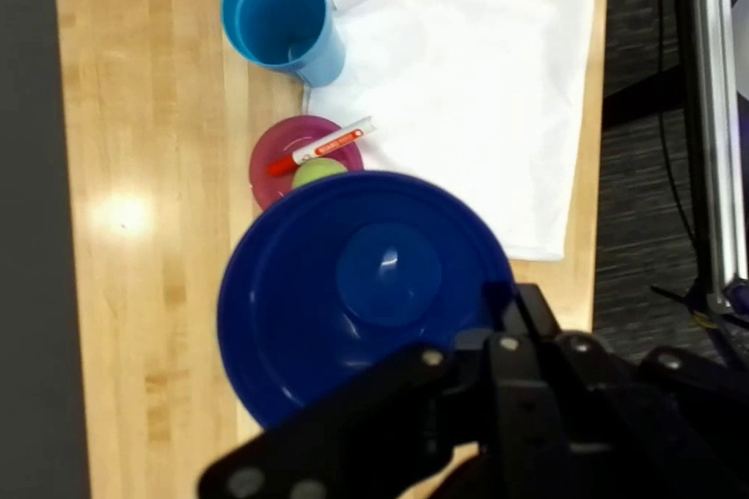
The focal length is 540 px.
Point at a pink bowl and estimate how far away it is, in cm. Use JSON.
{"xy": [269, 146], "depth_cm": 55.6}
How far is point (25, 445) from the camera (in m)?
1.472
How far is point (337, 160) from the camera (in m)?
0.567
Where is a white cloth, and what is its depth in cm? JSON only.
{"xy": [463, 132], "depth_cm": 59.6}
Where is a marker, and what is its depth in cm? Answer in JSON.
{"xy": [323, 146], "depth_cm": 53.8}
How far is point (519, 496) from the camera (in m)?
0.072
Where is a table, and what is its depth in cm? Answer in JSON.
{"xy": [140, 352], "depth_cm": 63.1}
